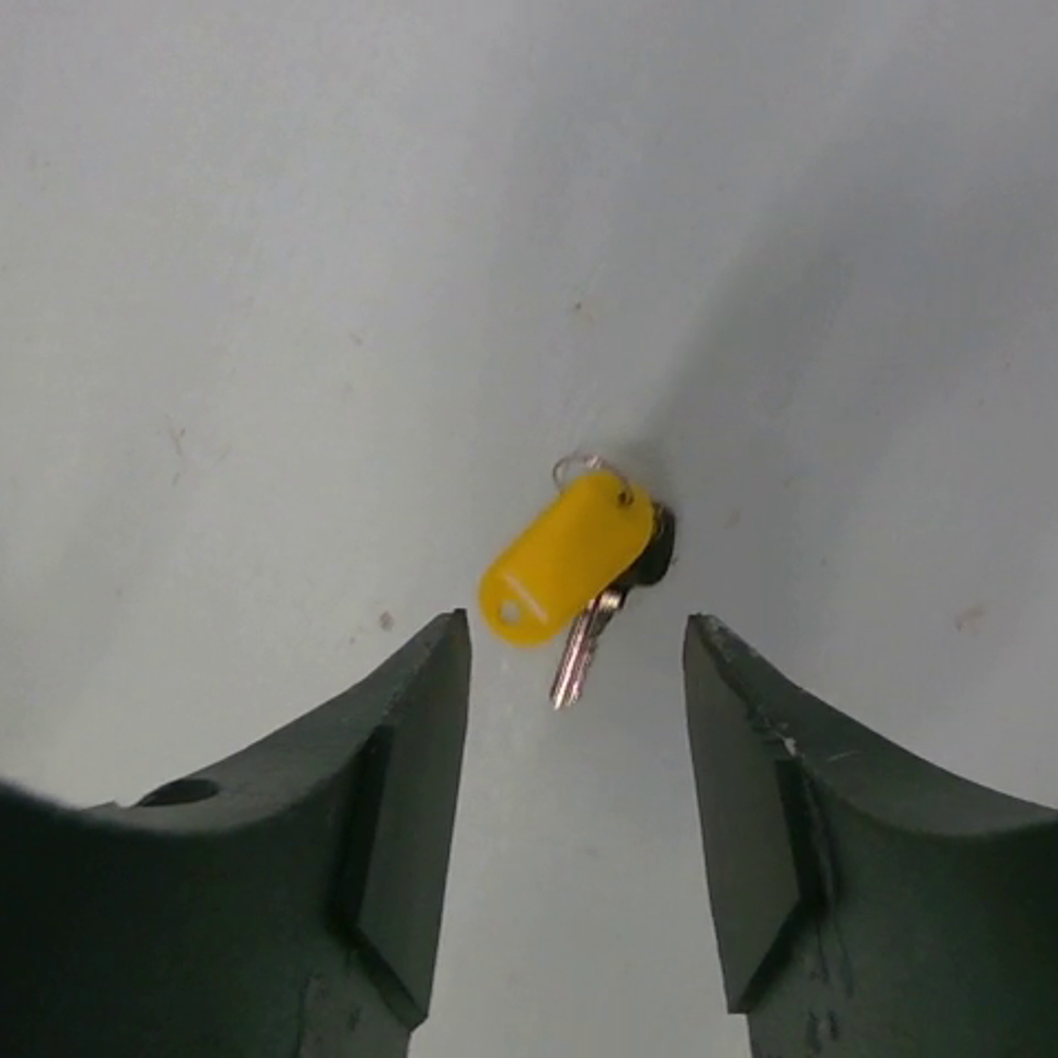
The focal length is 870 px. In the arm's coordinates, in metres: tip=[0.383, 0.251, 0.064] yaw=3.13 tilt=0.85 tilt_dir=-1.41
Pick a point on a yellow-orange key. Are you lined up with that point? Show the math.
Yellow-orange key: pixel (589, 534)
Spot straight below the gripper: (615, 601)
Offset right in the picture ≈ -0.004 m
Offset up in the picture ≈ 0.016 m
Picture right, in the arm's axes = (cos(yaw), sin(yaw)) = (cos(3.13), sin(3.13)) = (-1.000, 0.012)
Picture up, in the arm's axes = (-sin(yaw), cos(yaw)) = (-0.012, -1.000)
Move = offset right × picture right + offset up × picture up = -0.004 × (-1.000, 0.012) + 0.016 × (-0.012, -1.000) = (0.004, -0.016) m
Goal = tip + move = (0.383, 0.251) + (0.004, -0.016) = (0.387, 0.235) m
Length of the move = √(0.004² + (-0.016)²) = 0.016 m
Lined up (within 0.02 m)? 0.016 < 0.02, so yes
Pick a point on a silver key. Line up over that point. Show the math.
Silver key: pixel (605, 607)
Spot straight below the gripper: (615, 601)
Offset right in the picture ≈ -0.003 m
Offset up in the picture ≈ -0.001 m
Picture right, in the arm's axes = (cos(yaw), sin(yaw)) = (cos(3.13), sin(3.13)) = (-1.000, 0.012)
Picture up, in the arm's axes = (-sin(yaw), cos(yaw)) = (-0.012, -1.000)
Move = offset right × picture right + offset up × picture up = -0.003 × (-1.000, 0.012) + (-0.001) × (-0.012, -1.000) = (0.003, 0.001) m
Goal = tip + move = (0.383, 0.251) + (0.003, 0.001) = (0.386, 0.252) m
Length of the move = √(0.003² + 0.001²) = 0.003 m
Lined up to begin with (within 0.02 m)? 0.003 < 0.02, so yes
